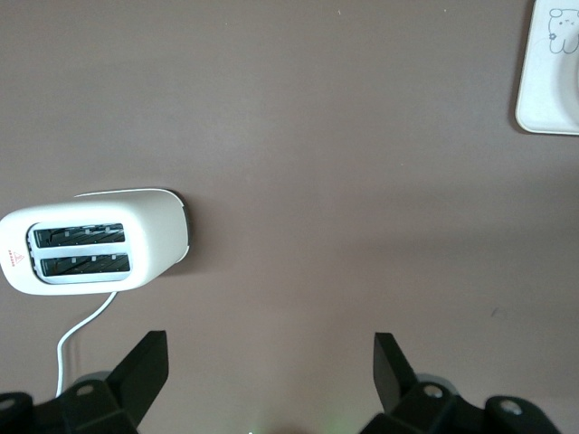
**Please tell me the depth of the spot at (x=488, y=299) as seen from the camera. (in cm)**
61.5 cm

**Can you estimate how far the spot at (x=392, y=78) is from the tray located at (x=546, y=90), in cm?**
24.2 cm

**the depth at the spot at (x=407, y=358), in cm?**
64.2 cm

